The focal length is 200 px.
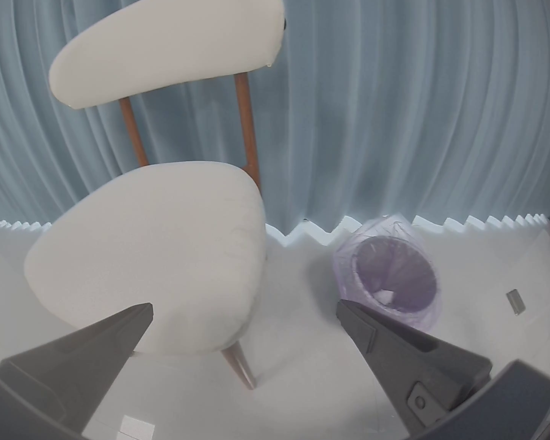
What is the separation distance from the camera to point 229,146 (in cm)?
56.8

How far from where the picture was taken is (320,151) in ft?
2.102

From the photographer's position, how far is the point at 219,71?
0.941ft

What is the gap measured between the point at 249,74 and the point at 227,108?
134mm

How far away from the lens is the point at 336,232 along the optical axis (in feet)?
2.801

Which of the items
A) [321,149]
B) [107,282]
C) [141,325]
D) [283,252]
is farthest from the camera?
[283,252]

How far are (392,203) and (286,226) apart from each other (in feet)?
1.537

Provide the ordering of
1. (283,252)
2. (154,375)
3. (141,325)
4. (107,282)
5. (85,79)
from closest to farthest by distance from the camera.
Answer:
(141,325), (107,282), (85,79), (154,375), (283,252)

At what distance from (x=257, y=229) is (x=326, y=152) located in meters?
0.489

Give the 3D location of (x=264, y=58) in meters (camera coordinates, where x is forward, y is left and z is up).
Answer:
(0.240, 0.007, 0.242)

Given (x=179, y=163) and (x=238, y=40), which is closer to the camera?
(x=238, y=40)

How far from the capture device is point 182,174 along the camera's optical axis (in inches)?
13.76

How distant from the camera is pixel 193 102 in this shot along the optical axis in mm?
497

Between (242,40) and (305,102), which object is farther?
(305,102)

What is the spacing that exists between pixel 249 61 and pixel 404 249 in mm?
553

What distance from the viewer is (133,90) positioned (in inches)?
11.60

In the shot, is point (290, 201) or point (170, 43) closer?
point (170, 43)

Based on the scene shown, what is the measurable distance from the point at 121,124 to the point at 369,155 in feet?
2.771

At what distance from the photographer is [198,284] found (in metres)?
0.176

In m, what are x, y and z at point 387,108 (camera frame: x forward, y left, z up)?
(0.547, -0.377, 0.349)

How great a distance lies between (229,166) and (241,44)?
224mm

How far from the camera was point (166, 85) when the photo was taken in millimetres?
314

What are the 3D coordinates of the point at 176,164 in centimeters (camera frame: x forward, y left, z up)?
(39.0, 21.7, 12.4)
